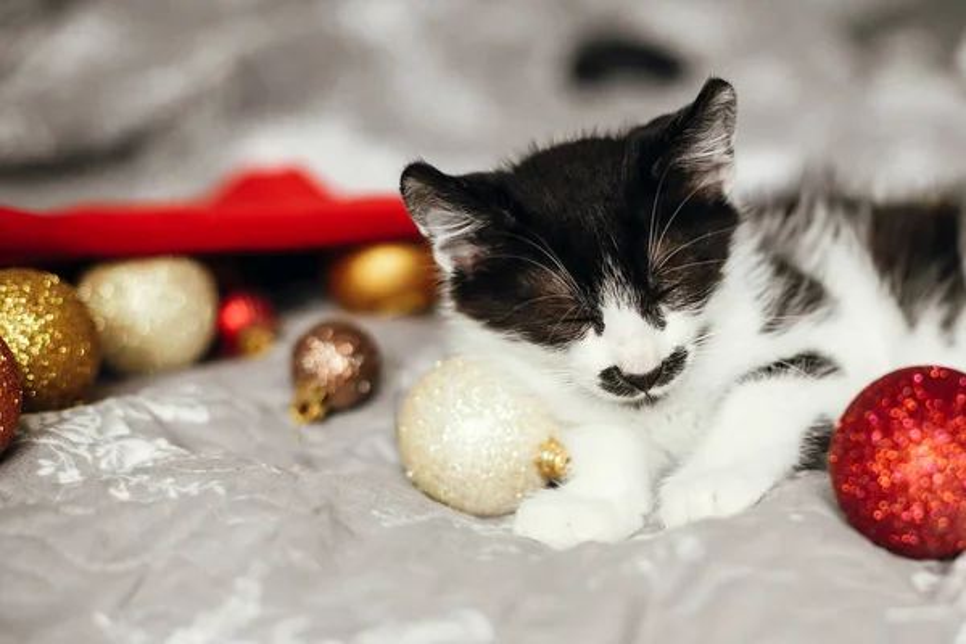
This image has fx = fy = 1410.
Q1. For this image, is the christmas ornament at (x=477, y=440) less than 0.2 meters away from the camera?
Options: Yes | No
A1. No

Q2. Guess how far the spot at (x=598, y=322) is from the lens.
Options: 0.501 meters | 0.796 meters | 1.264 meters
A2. 0.501 meters

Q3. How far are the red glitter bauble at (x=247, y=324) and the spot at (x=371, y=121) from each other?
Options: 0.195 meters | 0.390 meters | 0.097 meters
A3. 0.195 meters

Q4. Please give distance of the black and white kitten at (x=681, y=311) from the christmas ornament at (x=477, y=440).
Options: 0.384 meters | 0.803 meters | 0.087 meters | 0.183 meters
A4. 0.087 meters

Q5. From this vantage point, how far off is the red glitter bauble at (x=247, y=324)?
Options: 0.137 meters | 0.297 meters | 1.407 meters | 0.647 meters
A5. 0.647 meters

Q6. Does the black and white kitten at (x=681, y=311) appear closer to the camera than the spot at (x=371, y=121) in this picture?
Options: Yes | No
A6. Yes

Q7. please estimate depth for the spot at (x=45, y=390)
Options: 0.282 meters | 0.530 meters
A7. 0.530 meters

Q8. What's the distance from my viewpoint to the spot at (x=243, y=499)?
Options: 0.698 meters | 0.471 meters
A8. 0.471 meters

